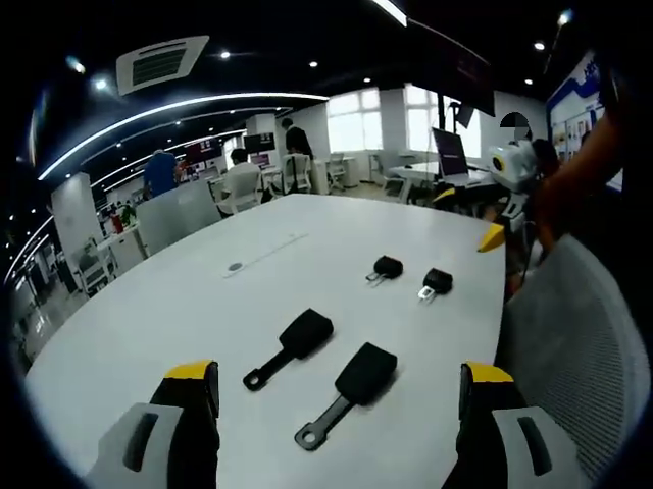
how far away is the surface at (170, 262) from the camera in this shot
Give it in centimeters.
63.6

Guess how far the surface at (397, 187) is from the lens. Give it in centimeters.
238.2

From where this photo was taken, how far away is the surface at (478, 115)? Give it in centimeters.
265.9

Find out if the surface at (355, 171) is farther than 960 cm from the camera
no

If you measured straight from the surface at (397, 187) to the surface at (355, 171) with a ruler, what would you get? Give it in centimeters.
261.5

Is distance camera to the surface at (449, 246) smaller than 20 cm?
no

